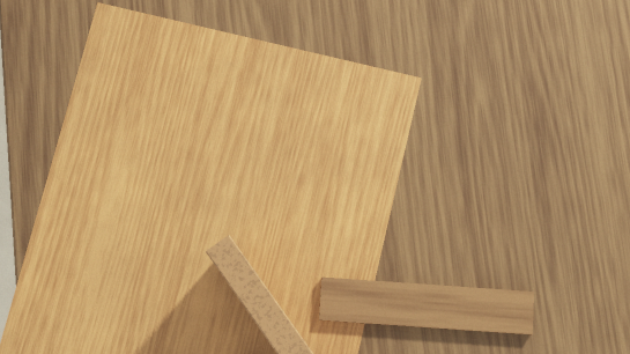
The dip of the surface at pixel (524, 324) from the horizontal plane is 0°.
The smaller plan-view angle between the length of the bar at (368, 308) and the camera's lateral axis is 4°.
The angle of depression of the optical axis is 78°.
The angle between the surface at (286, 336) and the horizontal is 0°.
